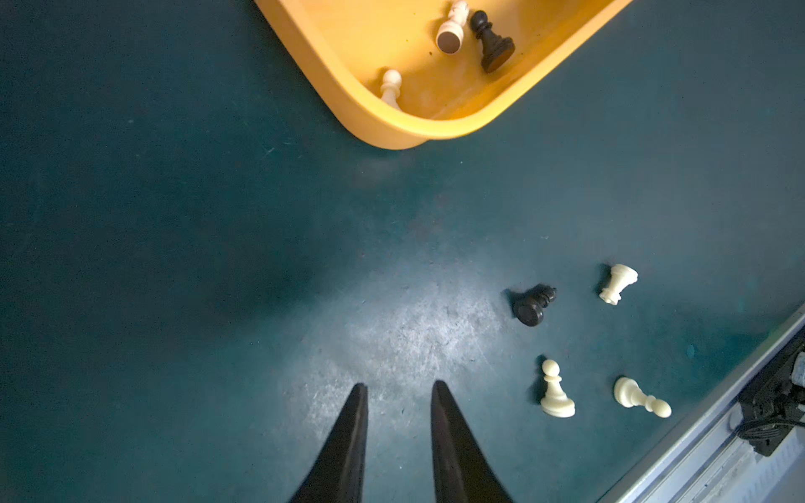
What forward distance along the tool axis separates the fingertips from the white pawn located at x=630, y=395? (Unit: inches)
3.3 in
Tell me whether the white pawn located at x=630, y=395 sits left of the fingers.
no
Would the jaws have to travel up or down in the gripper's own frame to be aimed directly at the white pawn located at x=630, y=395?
down
